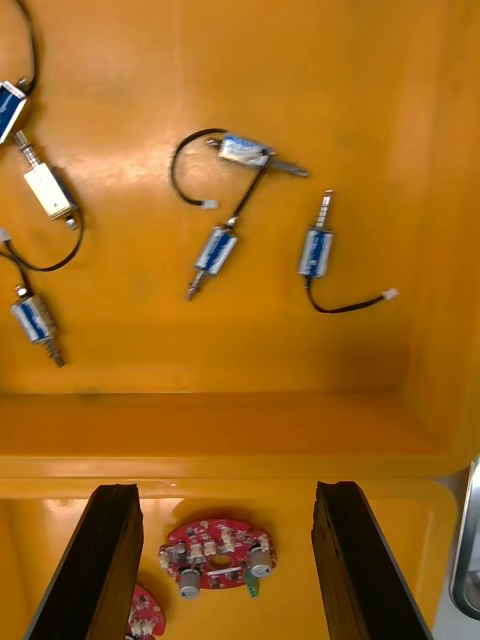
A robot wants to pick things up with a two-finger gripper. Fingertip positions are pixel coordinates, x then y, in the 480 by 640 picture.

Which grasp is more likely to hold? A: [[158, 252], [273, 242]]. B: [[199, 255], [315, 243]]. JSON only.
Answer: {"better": "A", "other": "blocked"}

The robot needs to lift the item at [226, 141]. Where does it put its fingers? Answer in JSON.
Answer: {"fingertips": [[193, 223], [253, 235]]}

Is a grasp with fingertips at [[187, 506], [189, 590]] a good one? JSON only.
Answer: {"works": true}

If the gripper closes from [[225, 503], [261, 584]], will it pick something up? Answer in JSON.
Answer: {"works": true}

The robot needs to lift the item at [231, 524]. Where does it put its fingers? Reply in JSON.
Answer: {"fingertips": [[191, 508], [207, 591]]}

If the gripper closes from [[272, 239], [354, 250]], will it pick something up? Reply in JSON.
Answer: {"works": true}

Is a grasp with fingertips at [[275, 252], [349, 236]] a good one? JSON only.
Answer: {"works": true}

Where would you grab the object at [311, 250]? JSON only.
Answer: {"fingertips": [[285, 238], [342, 250]]}

